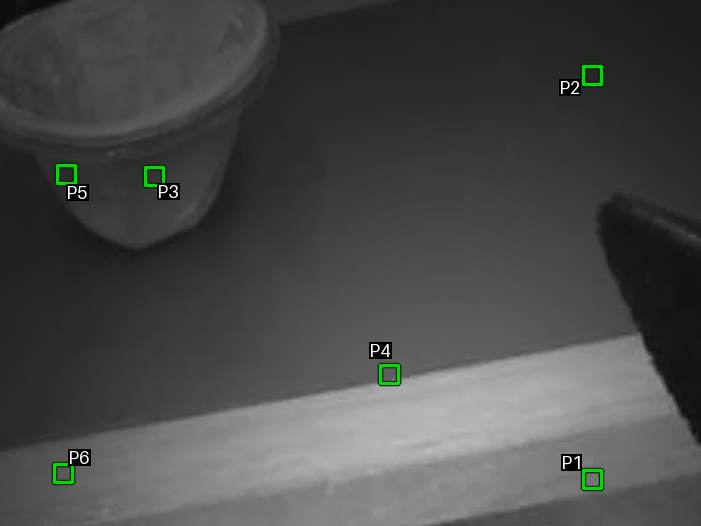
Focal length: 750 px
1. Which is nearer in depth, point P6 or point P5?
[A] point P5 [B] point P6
B
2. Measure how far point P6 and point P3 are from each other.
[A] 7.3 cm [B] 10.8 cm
B
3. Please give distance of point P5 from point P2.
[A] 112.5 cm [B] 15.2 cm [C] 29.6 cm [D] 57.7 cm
C
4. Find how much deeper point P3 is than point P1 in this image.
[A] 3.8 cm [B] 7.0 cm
B
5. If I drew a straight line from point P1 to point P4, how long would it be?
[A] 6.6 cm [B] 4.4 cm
A
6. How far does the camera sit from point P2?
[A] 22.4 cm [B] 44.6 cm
B
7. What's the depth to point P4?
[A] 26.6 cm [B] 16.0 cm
A
